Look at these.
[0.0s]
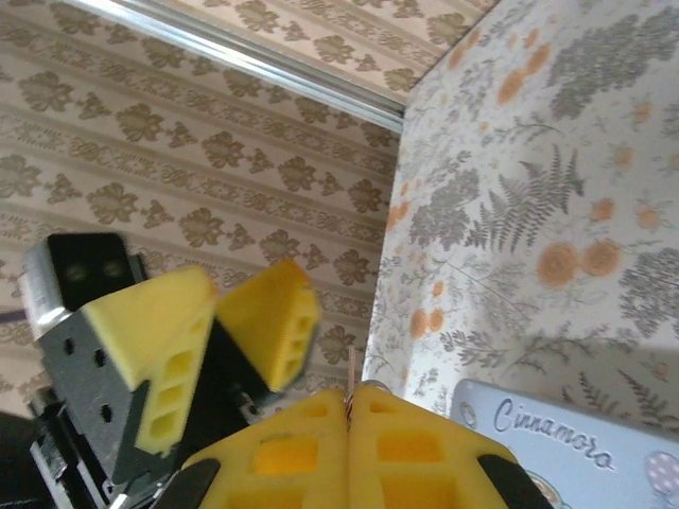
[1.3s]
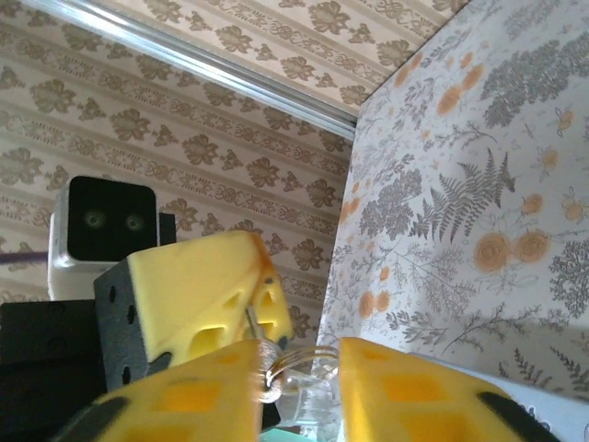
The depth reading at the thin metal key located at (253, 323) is 11.0 centimetres.
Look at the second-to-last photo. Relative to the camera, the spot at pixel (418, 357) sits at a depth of 51.6 centimetres.
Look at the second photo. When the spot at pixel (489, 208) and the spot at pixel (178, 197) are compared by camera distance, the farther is the spot at pixel (178, 197).
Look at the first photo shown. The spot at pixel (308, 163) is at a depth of 76.8 centimetres.
